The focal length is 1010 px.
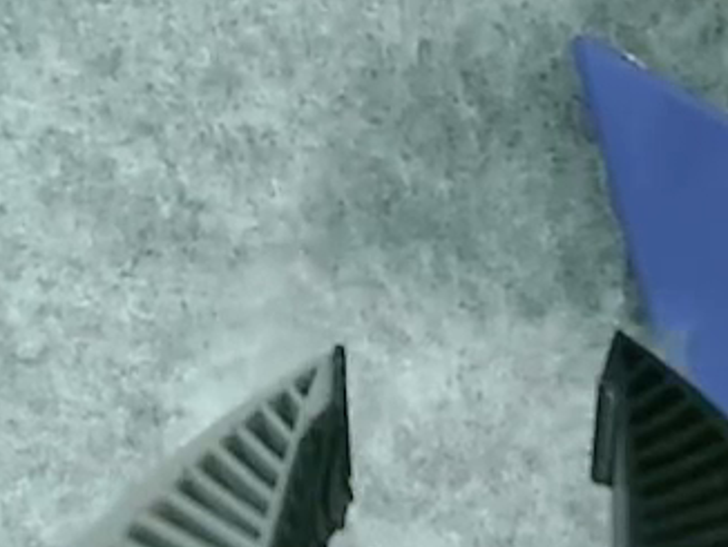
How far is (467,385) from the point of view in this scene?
0.476 ft

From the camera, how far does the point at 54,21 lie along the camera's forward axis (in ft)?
0.44

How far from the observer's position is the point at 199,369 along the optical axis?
146mm

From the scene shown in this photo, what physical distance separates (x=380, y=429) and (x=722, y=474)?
58 mm

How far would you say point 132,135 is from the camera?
138mm

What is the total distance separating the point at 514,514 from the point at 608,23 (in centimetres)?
7.2

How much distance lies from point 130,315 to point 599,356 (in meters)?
0.07

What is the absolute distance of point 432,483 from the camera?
0.15 meters

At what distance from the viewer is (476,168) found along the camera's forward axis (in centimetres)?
13.7

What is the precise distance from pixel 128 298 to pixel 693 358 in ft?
0.26

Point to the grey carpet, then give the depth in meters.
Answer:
[72, 16], 0.135 meters

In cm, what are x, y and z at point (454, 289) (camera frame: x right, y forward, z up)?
(1.3, 14.1, -0.2)

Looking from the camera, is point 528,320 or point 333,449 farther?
point 528,320

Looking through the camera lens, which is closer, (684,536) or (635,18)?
(684,536)

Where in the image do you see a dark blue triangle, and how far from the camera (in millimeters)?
(720, 226), 130 millimeters

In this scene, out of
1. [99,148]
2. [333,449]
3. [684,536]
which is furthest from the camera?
[99,148]

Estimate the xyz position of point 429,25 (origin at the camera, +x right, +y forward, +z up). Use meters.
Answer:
(0.009, 0.133, 0.033)

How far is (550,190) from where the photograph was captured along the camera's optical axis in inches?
5.41

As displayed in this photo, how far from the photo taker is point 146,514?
0.322 feet
